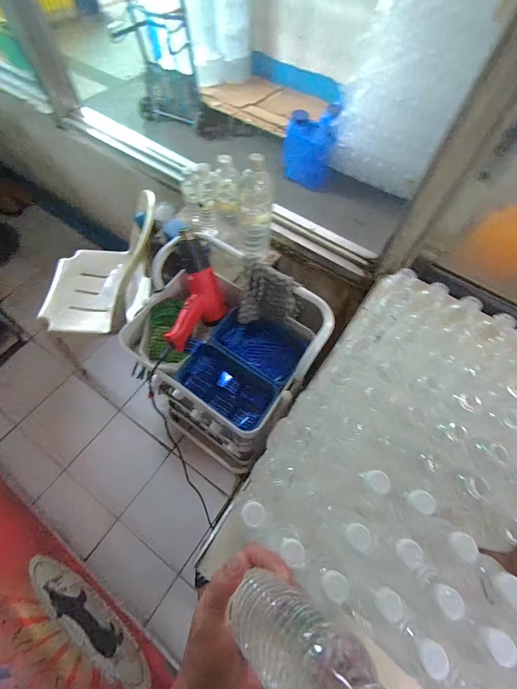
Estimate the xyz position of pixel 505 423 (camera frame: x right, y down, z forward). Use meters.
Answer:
(0.341, 0.110, 0.418)

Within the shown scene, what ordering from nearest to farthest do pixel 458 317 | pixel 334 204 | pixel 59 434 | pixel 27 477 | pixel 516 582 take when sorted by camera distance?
pixel 516 582 < pixel 458 317 < pixel 27 477 < pixel 59 434 < pixel 334 204

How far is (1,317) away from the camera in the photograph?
4.846 feet

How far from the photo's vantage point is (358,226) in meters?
2.169

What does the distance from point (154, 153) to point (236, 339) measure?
73.8cm

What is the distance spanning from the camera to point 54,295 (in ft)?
3.573

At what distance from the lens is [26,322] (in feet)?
4.927

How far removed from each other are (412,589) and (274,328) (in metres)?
0.545

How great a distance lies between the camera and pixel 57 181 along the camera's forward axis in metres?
1.431

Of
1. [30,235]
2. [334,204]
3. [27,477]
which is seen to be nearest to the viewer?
[27,477]

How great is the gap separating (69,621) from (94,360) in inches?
34.75

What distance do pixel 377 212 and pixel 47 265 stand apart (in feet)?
6.717

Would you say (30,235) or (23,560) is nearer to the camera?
(23,560)

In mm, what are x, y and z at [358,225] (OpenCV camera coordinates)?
(717, -851, 2165)

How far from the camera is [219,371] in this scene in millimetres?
737

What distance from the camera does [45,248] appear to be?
67.34 inches

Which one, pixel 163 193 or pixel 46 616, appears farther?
pixel 163 193

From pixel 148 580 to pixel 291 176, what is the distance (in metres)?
2.416

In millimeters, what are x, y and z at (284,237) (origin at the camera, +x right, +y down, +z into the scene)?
(75, -308, 869)

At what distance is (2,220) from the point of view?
1570 millimetres

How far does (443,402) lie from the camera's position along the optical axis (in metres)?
0.439

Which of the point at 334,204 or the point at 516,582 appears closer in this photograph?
the point at 516,582

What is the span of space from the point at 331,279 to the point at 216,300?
34.3 centimetres
